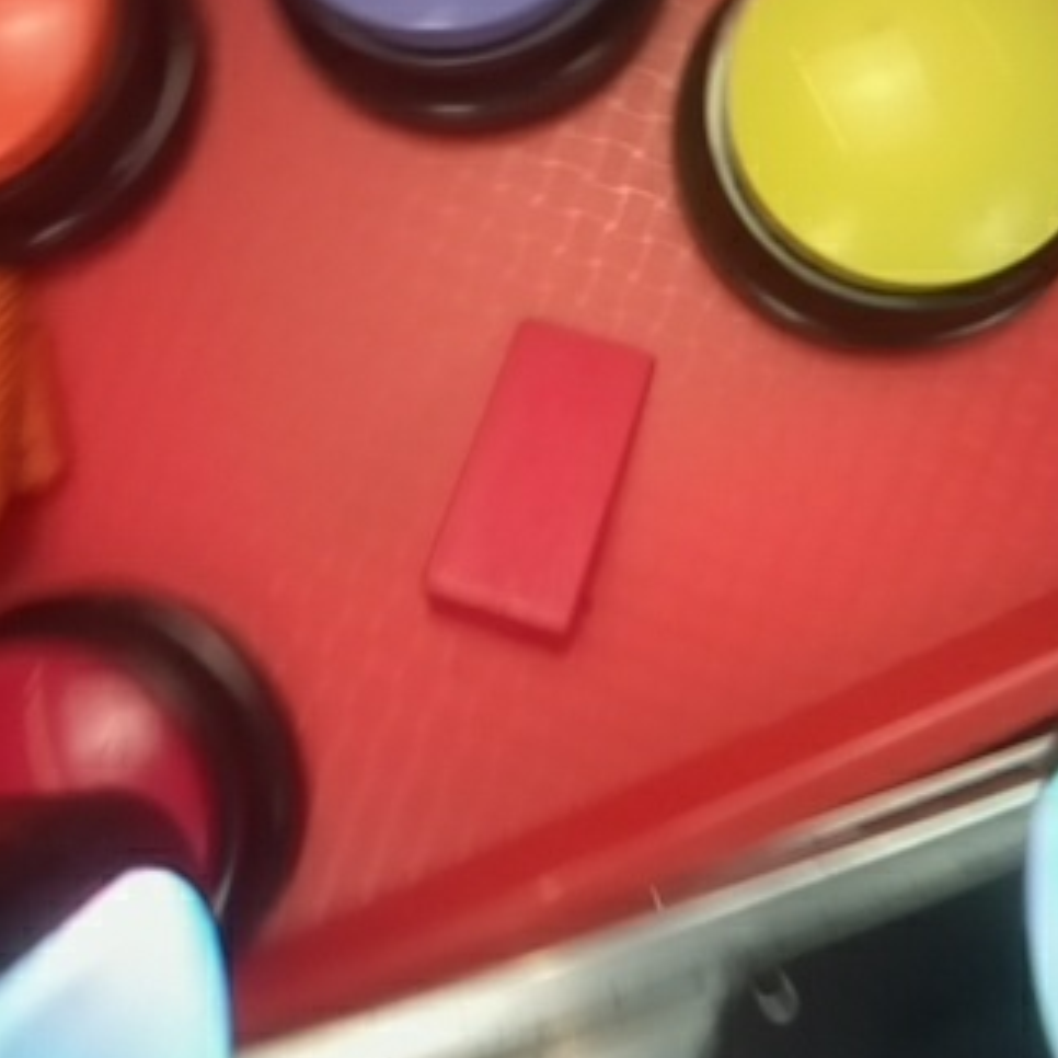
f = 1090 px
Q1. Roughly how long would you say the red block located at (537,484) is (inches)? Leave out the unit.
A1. 2.3

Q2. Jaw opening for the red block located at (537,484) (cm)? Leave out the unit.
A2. 2.9

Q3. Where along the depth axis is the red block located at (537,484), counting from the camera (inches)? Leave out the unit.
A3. 8.3

